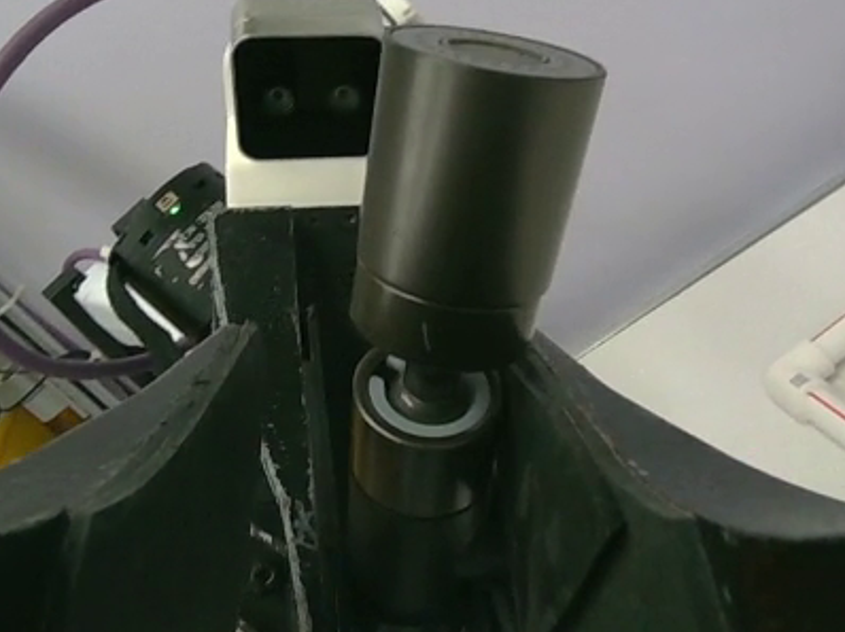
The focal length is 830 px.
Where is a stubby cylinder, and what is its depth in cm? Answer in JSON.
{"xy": [483, 115], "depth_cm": 10.1}
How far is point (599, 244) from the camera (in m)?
0.817
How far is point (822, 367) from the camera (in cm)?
60.2
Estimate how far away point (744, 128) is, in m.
0.785
